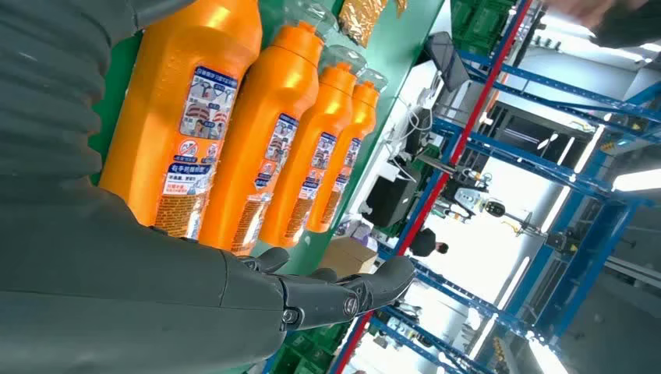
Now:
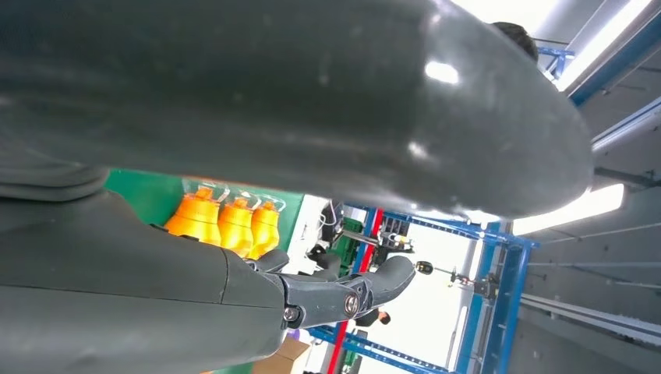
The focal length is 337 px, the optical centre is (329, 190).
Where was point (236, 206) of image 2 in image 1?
[340, 68]
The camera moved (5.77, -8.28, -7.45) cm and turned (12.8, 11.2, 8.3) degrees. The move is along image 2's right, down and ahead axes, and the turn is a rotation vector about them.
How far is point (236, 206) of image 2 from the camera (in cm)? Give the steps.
In image 1: (340, 68)
Lens distortion: small
With the camera's turn undone = (340, 68) rotated by (-12.8, -11.2, -8.3) degrees = (263, 151)
Shift in y = 151 - 206 = -55 px
Pixels from centre = 151 - 190 = -39 px
Depth = (focal length * move down - pixels from centre * move ahead) / shift = (337 * (-8.28) - (-39) * (-7.45)) / (-55) = (-2790.36 - 290.55) / (-55) = -3080.91 / (-55) = 56.0 cm
